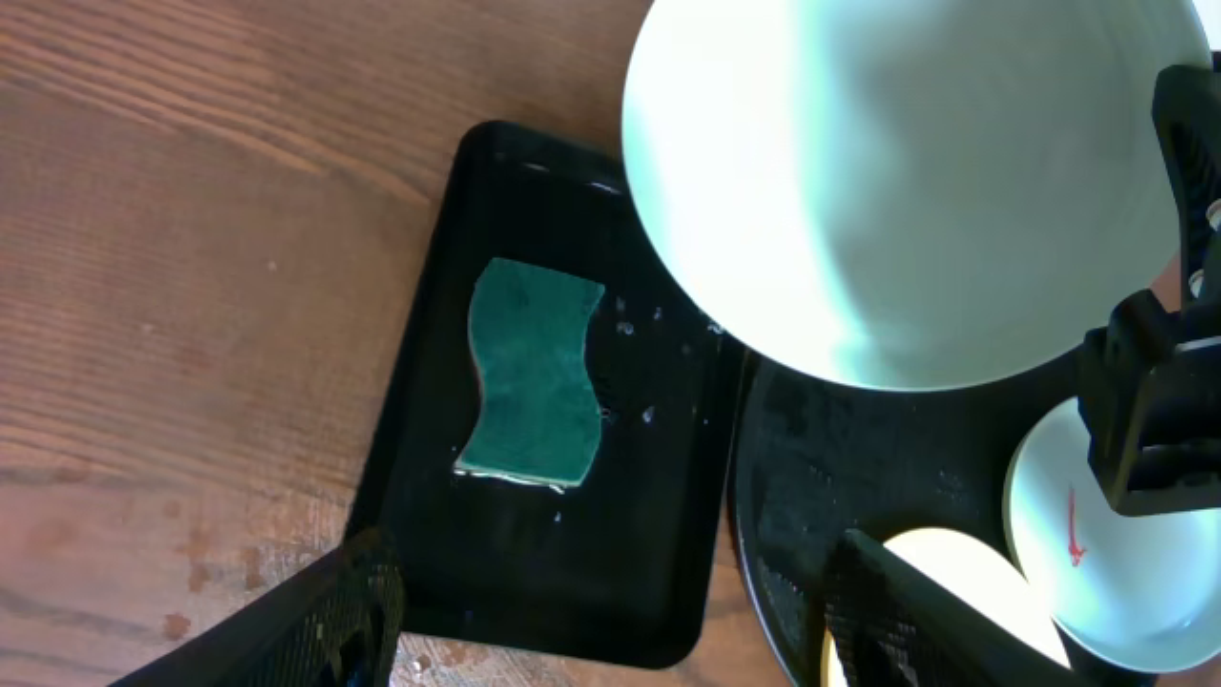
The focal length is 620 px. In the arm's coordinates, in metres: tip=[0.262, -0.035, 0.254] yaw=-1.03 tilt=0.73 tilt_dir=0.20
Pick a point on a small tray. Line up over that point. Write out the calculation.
Small tray: pixel (432, 516)
Where the gripper would land: (475, 504)
Error right in the picture ≈ -0.023 m
Error up in the picture ≈ -0.007 m
Picture right, in the arm's axes = (cos(yaw), sin(yaw)) = (cos(-1.03), sin(-1.03)) = (0.515, -0.857)
Picture up, in the arm's axes = (-sin(yaw), cos(yaw)) = (0.857, 0.515)
Move = error right × picture right + error up × picture up = -0.023 × (0.515, -0.857) + (-0.007) × (0.857, 0.515) = (-0.018, 0.016) m
New position = tip + move = (0.262, -0.035) + (-0.018, 0.016) = (0.244, -0.019) m
Distance to move = √((-0.018)² + 0.016²) = 0.024 m
Lined up to begin with (within 0.02 m)? 0.024 ≥ 0.02, so no
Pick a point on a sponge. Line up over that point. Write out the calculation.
Sponge: pixel (538, 373)
Where the gripper would land: (475, 504)
Error right in the picture ≈ 0.029 m
Error up in the picture ≈ 0.071 m
Picture right, in the arm's axes = (cos(yaw), sin(yaw)) = (cos(-1.03), sin(-1.03)) = (0.515, -0.857)
Picture up, in the arm's axes = (-sin(yaw), cos(yaw)) = (0.857, 0.515)
Move = error right × picture right + error up × picture up = 0.029 × (0.515, -0.857) + 0.071 × (0.857, 0.515) = (0.076, 0.012) m
New position = tip + move = (0.262, -0.035) + (0.076, 0.012) = (0.338, -0.023) m
Distance to move = √(0.076² + 0.012²) = 0.077 m
Lined up to begin with (within 0.02 m)? 0.077 ≥ 0.02, so no
